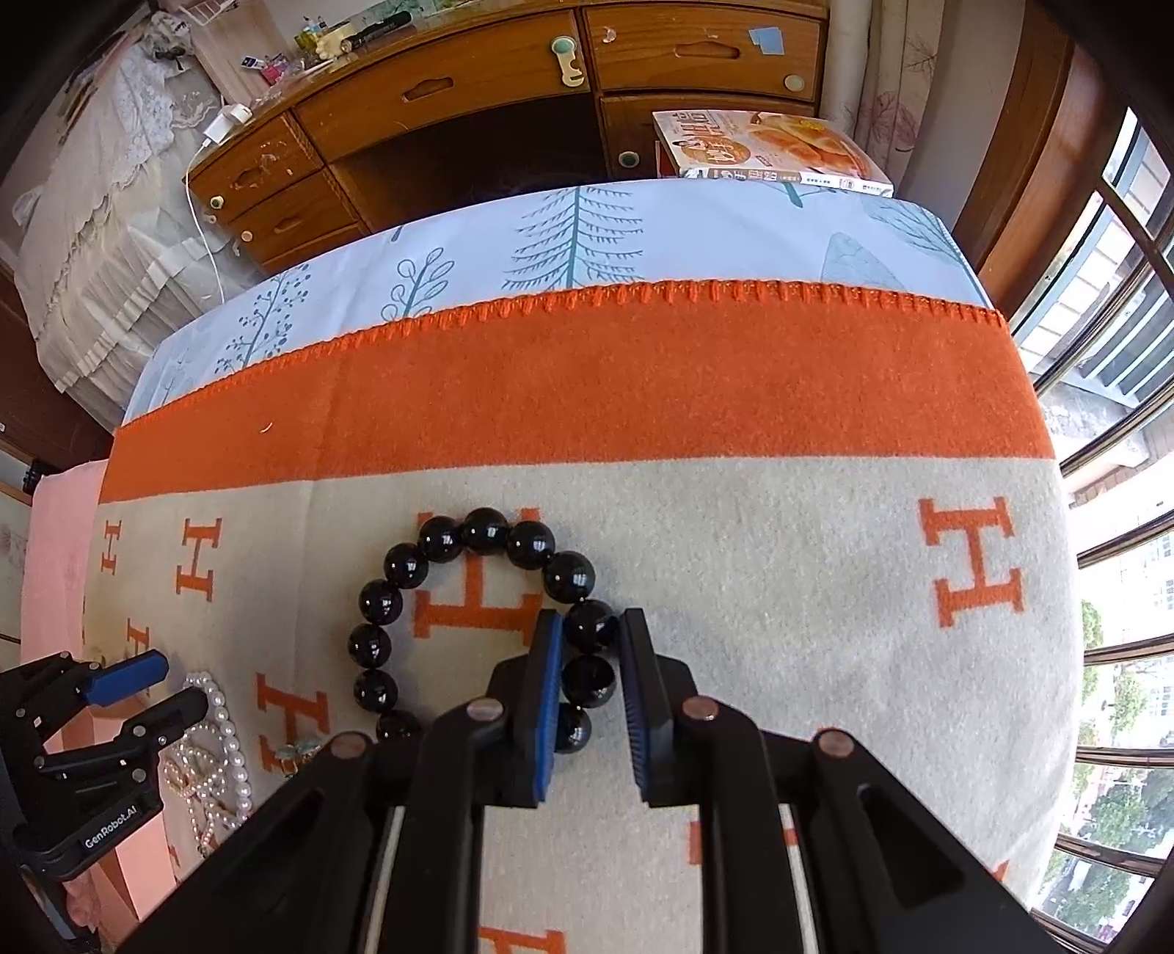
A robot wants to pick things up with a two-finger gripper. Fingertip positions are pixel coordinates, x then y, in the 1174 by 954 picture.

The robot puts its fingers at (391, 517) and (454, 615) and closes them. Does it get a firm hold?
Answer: Yes

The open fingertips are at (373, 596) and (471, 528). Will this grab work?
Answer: No

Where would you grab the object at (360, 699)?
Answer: [[354, 539], [464, 632]]

